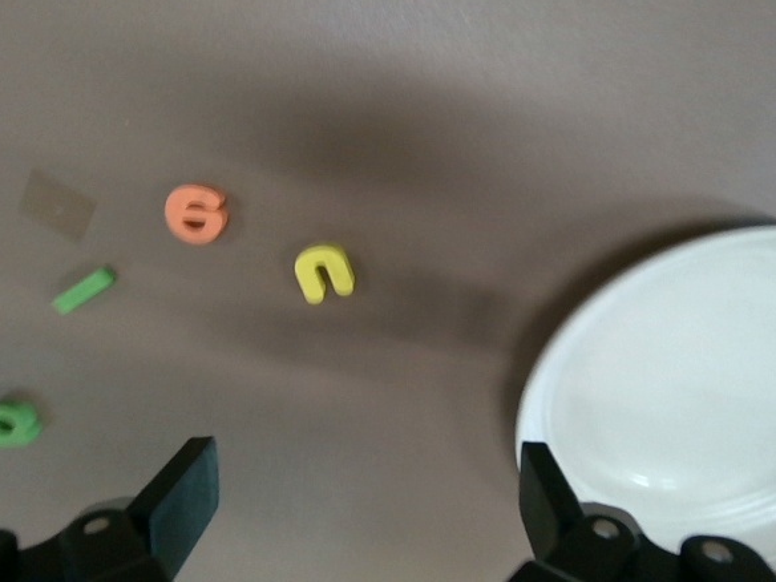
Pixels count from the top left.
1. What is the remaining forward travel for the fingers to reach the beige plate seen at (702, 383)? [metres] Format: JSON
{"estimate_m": 0.088}
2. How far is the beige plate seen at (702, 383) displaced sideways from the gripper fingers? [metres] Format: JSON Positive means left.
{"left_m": -0.158}
